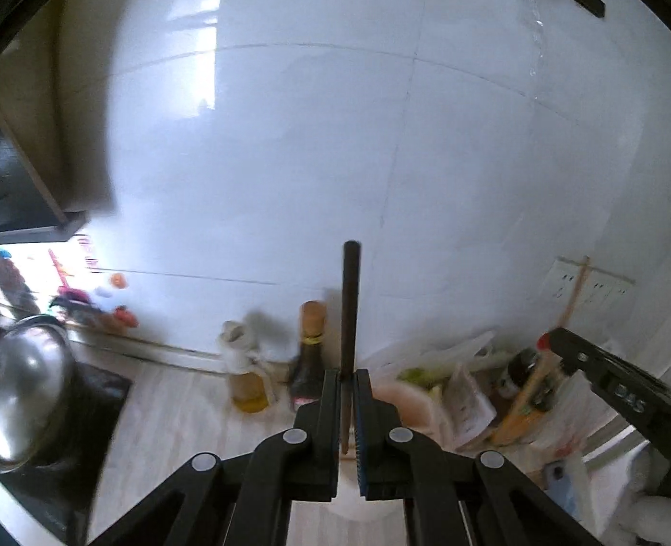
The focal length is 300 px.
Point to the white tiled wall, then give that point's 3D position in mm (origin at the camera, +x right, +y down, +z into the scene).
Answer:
(342, 143), at (6, -130, 273)

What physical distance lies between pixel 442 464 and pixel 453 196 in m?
0.29

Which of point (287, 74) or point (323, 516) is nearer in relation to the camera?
point (287, 74)

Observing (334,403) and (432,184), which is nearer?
(334,403)

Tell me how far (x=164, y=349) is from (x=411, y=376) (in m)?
0.46

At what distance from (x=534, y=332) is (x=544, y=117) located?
1.179ft

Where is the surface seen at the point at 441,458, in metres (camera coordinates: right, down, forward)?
(0.028, 0.047, 0.061)

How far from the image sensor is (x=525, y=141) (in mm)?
247

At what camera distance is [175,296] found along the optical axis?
16.31 inches

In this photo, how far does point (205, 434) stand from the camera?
416 millimetres

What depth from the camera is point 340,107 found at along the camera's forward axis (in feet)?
0.82

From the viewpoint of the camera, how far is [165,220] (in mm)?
330

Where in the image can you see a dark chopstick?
[350,306]

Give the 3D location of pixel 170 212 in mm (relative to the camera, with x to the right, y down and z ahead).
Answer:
(-207, -81, 323)

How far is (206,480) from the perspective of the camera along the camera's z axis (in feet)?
0.17

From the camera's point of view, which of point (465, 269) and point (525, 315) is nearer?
point (465, 269)

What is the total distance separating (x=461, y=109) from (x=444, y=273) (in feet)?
0.68

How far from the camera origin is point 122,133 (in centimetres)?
25.2

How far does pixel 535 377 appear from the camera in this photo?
0.35 meters

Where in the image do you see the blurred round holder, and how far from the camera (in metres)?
(406,402), 0.305 metres
